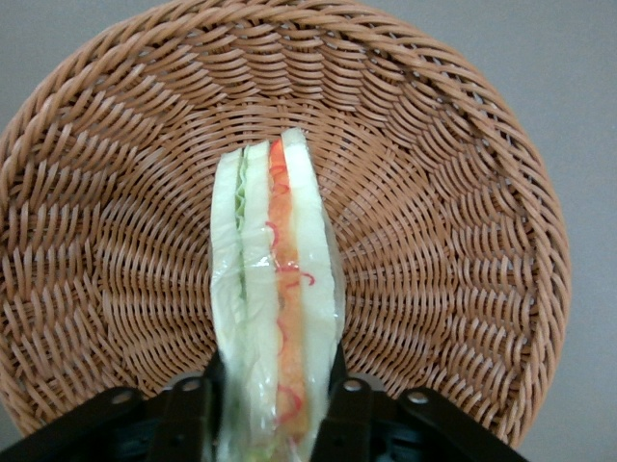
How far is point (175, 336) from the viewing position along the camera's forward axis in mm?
229

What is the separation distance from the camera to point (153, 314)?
22.7cm

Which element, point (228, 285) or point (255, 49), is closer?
point (228, 285)

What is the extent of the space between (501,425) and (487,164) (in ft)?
0.43

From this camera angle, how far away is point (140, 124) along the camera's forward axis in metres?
0.20

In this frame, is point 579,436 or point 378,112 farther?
point 579,436

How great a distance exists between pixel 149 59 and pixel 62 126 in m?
0.05

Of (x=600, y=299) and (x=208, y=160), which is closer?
(x=208, y=160)

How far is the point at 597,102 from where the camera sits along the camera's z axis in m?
0.22

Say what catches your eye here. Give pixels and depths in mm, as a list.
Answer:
- sandwich (274,308): 137 mm

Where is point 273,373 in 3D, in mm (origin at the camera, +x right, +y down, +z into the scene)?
(-13, 47, 128)

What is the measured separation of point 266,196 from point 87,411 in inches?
3.73

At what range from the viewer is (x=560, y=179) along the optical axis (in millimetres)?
227

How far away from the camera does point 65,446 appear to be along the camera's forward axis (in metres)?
0.09

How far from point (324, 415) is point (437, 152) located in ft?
0.46

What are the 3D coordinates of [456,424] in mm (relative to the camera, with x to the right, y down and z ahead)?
(38, 49, 97)

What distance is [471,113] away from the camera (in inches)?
6.48

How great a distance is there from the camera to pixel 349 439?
0.09 meters
